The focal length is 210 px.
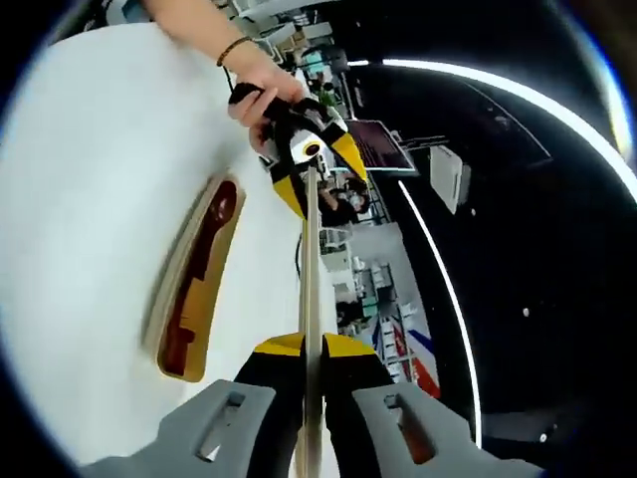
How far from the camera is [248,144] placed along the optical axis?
1.152ft

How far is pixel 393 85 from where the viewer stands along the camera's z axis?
127.47 inches

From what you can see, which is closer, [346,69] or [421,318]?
[346,69]

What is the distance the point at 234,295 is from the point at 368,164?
0.46 meters

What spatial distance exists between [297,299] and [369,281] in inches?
195.90

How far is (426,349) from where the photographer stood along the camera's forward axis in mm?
3945

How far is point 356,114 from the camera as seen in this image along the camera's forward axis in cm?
432.6

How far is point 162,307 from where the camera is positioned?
0.406 ft

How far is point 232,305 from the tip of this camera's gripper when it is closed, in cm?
14.9

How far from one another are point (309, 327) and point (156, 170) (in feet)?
0.59

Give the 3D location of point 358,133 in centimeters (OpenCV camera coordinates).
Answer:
(14.3, -35.5, 63.9)

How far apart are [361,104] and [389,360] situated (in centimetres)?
601.3

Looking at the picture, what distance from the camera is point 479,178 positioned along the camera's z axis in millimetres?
2062

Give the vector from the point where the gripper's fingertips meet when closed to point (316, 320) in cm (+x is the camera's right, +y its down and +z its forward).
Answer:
(-1.2, -1.5, -2.9)

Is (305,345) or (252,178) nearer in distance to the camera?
(305,345)

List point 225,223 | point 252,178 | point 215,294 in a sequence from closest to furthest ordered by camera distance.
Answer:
point 215,294
point 225,223
point 252,178

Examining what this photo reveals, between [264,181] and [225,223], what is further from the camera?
[264,181]

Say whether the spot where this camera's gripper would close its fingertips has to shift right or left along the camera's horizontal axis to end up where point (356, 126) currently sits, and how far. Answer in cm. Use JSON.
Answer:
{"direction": "right", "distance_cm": 13.5}

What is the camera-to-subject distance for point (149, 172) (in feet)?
0.43

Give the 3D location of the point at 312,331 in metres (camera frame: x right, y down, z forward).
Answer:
(-0.002, 0.045, 0.094)

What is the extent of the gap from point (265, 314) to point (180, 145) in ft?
0.85

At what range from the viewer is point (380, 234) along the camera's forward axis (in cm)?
563.0

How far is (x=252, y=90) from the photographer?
184 millimetres

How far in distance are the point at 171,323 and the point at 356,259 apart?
447.2 cm

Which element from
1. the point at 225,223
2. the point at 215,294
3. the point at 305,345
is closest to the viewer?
the point at 305,345

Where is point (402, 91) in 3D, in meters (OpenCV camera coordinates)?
(1.658, -2.842, 3.059)

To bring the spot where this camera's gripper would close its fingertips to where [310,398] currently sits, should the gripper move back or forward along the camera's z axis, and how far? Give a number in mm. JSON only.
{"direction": "back", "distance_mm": 54}
